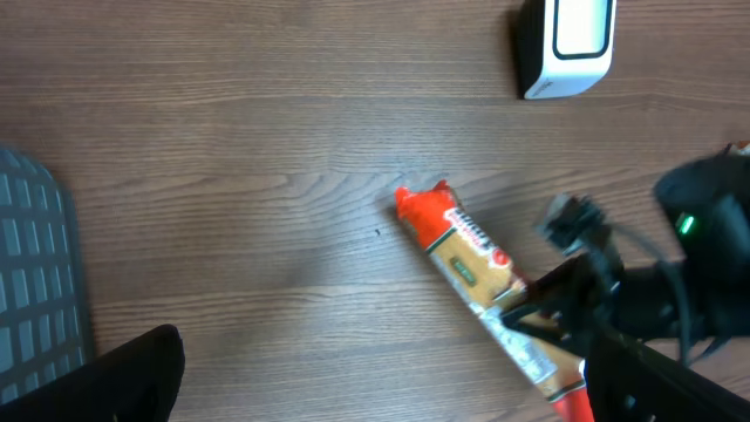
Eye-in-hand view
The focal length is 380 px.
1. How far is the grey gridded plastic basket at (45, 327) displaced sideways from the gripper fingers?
Just about 0.250 m left.
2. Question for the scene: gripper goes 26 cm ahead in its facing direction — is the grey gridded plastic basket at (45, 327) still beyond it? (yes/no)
No
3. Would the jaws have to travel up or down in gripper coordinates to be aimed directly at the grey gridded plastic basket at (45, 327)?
Shift down.
